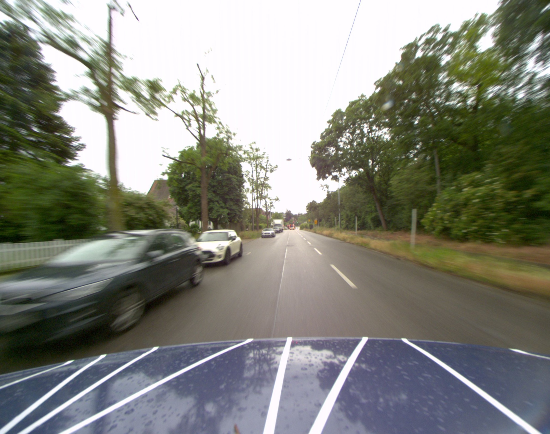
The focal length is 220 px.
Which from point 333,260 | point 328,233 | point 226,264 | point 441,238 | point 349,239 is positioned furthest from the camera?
point 328,233

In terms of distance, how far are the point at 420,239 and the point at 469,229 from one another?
5553 millimetres

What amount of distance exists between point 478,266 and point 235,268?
27.2ft

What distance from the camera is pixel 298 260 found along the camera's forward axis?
10.2 metres

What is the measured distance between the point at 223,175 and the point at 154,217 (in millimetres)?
17858

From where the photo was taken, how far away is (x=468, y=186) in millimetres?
13203

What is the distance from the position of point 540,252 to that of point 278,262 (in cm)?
1112

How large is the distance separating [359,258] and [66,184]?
40.3 ft

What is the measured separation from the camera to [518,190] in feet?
37.0

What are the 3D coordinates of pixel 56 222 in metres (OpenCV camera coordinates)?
(-8.58, 0.23, 9.46)

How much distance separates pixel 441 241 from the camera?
1511 centimetres

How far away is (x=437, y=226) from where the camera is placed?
14530 mm

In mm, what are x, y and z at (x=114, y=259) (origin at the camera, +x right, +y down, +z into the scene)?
(-3611, 963, 5298)

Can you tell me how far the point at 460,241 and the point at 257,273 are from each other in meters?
13.4

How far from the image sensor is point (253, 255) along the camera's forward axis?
12.7m

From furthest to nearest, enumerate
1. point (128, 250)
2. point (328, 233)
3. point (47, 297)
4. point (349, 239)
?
1. point (328, 233)
2. point (349, 239)
3. point (128, 250)
4. point (47, 297)

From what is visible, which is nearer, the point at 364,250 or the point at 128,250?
the point at 128,250

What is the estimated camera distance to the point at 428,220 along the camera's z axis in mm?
15436

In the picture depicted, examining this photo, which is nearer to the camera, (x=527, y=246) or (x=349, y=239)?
(x=527, y=246)

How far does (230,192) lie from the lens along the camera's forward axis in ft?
106

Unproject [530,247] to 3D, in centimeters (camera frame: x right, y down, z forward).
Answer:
(1281, 153, 1024)

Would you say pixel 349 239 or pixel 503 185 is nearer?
pixel 503 185

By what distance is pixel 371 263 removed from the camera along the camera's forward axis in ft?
29.4
